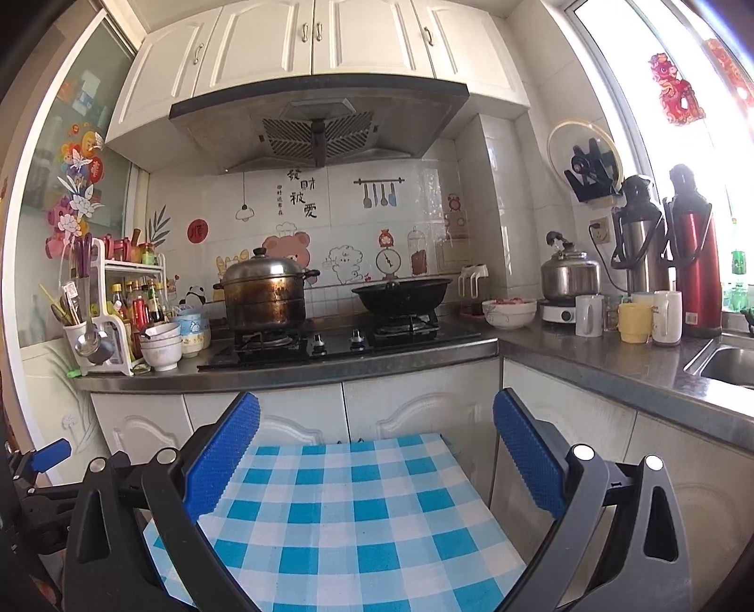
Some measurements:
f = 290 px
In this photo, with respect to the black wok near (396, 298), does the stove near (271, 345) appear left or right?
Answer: left
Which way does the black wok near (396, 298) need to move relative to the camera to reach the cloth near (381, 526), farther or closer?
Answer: closer
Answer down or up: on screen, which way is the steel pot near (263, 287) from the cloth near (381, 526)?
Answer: up
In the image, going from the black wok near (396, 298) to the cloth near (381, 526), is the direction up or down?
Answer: down
